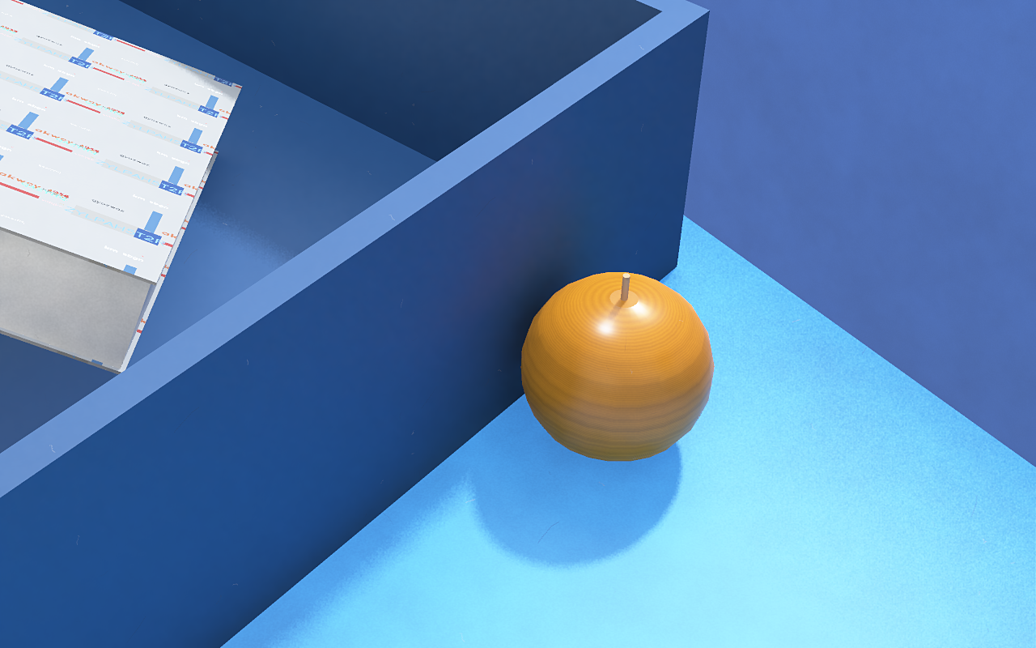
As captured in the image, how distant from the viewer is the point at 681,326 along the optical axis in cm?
58.7

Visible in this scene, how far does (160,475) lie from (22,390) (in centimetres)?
17.0

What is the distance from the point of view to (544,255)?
0.607 meters

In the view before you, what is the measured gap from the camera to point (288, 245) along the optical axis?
0.700 meters

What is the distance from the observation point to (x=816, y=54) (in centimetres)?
114.5

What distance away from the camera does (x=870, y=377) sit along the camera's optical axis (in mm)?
657

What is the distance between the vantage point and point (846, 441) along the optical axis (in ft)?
2.067

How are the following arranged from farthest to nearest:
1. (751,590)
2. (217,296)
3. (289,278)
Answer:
(217,296) > (751,590) > (289,278)

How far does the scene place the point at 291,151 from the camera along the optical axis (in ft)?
2.461

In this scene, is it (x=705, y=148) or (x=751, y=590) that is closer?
(x=751, y=590)

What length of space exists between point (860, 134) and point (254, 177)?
1.754ft

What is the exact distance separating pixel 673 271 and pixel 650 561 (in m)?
0.159

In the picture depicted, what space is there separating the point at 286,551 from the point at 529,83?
230 millimetres

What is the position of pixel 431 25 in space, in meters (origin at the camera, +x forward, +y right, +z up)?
(0.707, -0.036, 0.123)

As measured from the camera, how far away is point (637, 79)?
0.605m

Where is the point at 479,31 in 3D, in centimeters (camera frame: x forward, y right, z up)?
(69.1, -1.5, 11.8)

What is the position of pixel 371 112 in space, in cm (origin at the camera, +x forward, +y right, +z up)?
(76.1, -6.5, 9.4)

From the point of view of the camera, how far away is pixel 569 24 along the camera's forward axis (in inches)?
25.87

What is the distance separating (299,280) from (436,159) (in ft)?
0.844

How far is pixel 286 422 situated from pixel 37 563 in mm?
94

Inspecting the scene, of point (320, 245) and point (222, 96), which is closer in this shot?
point (320, 245)

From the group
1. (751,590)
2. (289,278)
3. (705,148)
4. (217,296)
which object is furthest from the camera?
(705,148)

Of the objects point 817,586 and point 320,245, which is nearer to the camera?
point 320,245
